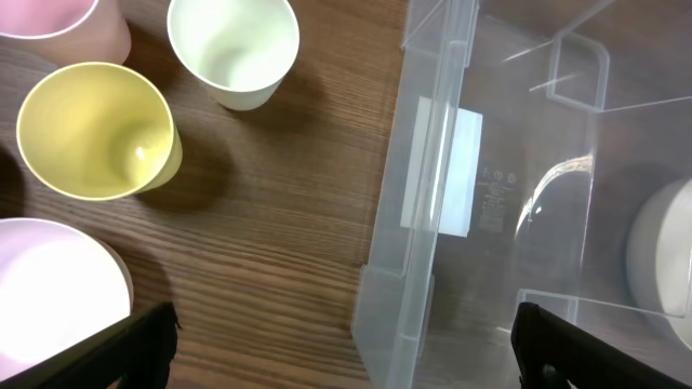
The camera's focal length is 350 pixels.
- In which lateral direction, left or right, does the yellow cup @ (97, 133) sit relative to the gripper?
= left
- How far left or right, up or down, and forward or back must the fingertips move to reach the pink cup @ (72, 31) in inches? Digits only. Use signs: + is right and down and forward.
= (-5.9, -2.7, 5.5)
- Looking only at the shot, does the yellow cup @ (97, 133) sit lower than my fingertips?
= no
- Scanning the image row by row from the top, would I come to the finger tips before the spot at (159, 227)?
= no
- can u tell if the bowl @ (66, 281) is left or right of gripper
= left
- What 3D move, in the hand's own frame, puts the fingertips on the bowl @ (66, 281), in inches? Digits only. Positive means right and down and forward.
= (-8.0, 3.8, 5.1)
